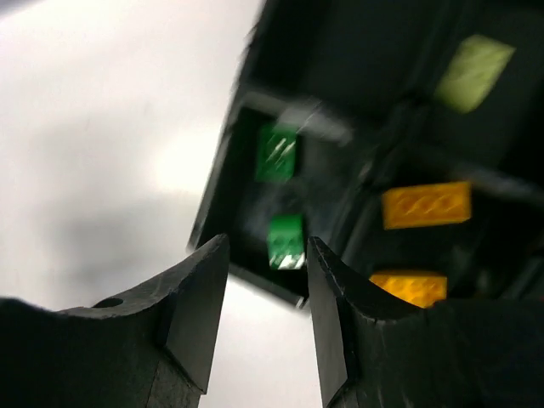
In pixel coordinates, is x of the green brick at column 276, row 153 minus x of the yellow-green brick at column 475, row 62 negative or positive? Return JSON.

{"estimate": "negative"}

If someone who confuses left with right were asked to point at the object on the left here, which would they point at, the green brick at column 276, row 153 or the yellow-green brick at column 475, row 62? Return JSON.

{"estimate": "the yellow-green brick"}

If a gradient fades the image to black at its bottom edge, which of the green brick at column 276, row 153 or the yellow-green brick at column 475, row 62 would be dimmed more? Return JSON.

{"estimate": "the green brick"}

